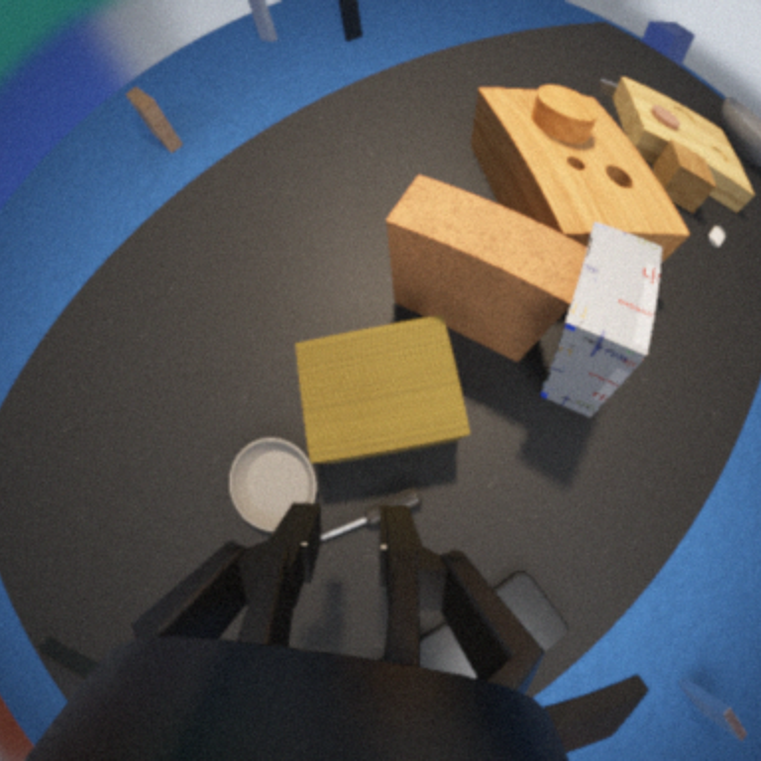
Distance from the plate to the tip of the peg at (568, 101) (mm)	27
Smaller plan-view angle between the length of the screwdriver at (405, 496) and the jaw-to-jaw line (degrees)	26
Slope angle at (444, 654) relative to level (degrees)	0
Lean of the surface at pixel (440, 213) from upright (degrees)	90
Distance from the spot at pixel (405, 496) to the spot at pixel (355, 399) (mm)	76
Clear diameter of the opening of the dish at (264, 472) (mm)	64
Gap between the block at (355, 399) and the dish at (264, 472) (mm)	10
